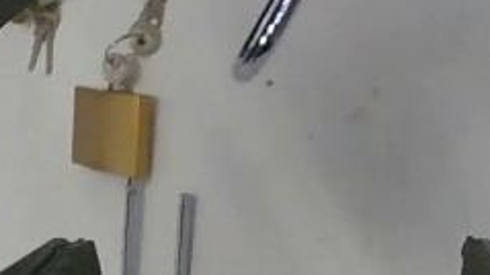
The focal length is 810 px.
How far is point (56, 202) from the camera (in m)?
0.501
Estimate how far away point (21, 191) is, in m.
0.526
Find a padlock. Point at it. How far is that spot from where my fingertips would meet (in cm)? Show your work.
Where the fingertips would meet: at (276, 261), depth ~ 14.9 cm
Padlock: at (113, 140), depth ~ 44.1 cm
Forward = object depth - fingertip depth = 44.1 - 14.9 = 29.2 cm
Right of the fingertips ~ -8.9 cm
Down from the fingertips ~ -3.1 cm
Total distance = sqrt(forward**2 + right**2 + down**2) = sqrt(29.2**2 + (-8.9)**2 + (-3.1)**2) = 30.7 cm
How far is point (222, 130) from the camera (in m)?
0.408
